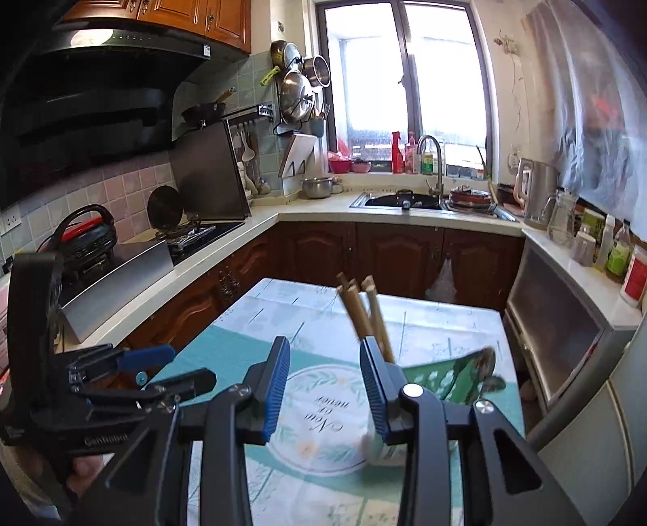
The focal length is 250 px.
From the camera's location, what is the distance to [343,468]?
252mm

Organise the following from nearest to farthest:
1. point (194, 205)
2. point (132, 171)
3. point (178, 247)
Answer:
point (178, 247) → point (132, 171) → point (194, 205)

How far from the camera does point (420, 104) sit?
118.6cm

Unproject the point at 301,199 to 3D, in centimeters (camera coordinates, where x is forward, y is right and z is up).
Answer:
(128.2, -12.7, 42.4)

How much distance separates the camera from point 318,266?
1126 mm

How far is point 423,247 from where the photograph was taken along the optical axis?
0.942m

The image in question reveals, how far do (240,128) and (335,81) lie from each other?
0.747 metres

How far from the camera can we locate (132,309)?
1.409 feet

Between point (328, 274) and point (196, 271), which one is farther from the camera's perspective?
point (328, 274)

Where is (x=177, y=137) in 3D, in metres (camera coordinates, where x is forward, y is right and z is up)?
(0.929, -0.741, 0.706)

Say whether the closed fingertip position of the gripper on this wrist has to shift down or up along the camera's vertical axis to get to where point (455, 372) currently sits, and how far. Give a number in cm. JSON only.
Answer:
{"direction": "down", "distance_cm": 6.8}

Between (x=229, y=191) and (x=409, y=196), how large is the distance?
888 millimetres

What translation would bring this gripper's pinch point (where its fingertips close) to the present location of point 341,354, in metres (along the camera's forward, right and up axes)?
(0.317, 0.030, -0.104)

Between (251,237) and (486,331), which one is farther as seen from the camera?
(251,237)

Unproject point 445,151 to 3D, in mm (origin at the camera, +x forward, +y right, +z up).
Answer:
(1252, 740, 781)

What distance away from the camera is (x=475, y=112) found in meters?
1.076

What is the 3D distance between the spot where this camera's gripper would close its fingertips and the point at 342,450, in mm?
248

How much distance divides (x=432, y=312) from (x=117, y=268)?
2.422ft

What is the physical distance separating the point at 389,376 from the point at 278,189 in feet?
4.013

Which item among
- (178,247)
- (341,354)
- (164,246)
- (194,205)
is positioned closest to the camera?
(341,354)

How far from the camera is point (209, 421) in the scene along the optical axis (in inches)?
2.39

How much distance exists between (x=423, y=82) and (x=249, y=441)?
1.783 metres

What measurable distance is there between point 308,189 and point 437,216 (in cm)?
69.1

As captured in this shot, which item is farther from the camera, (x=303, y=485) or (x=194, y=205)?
(x=194, y=205)

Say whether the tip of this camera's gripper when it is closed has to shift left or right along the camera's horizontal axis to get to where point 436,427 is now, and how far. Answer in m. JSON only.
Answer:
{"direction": "right", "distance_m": 0.032}

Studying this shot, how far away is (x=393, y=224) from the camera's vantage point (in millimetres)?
940

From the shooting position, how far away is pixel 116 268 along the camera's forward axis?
41.5 cm
